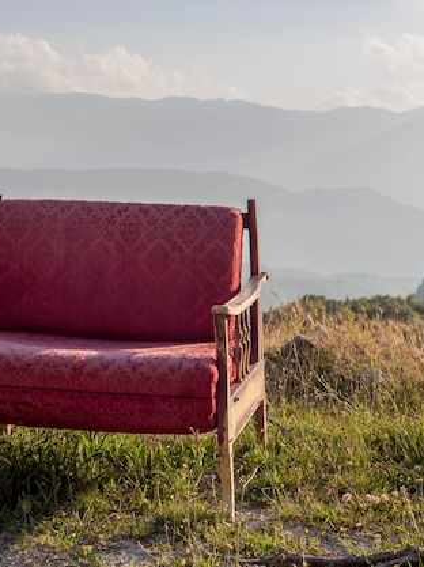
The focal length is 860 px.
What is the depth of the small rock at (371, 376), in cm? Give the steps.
Opposite edges: (356, 375), (387, 377)
Actual size ~ 21.1 cm
Size in pixels = sqrt((387 - 356)**2 + (377 - 375)**2) = 31 px
Depth = focal length * actual size / size in pixels = 860 * 21.1 / 31 = 585.4 cm
